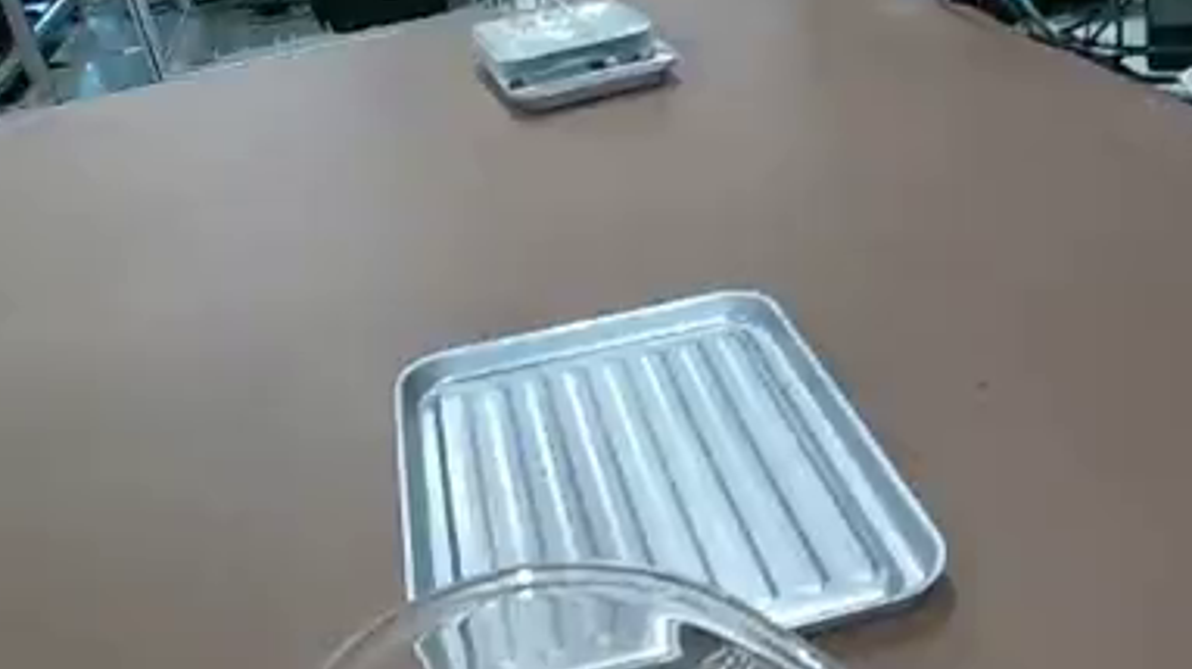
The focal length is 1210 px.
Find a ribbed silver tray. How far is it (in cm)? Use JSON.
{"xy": [680, 437], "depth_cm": 53.9}
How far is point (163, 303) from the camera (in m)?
0.763
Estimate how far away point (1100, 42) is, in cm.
96.6
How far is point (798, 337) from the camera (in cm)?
57.9
